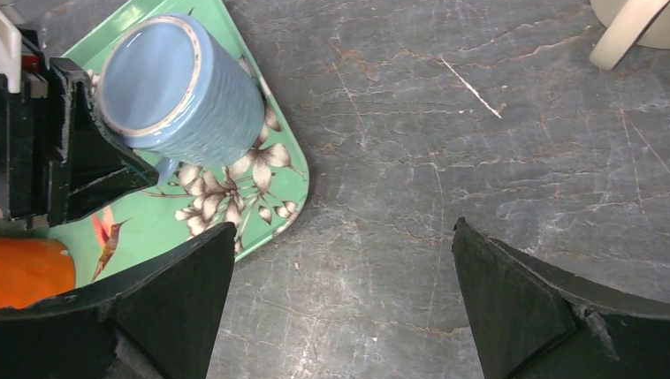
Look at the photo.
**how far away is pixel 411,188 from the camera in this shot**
11 in

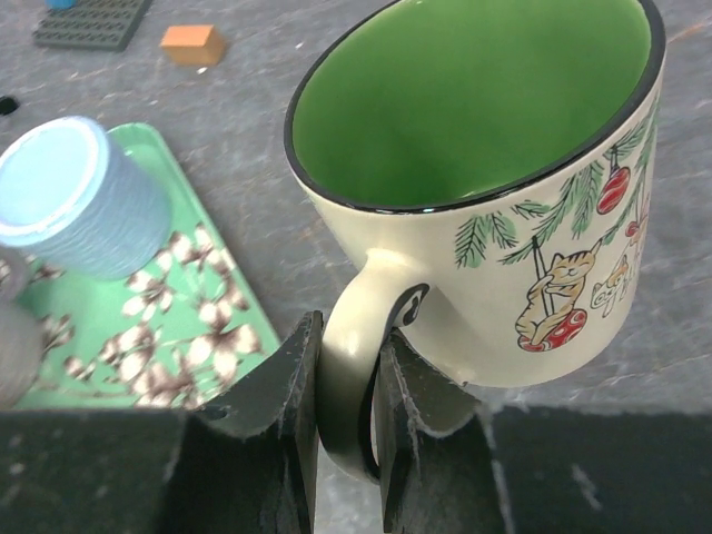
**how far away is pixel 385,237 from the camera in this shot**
5 in

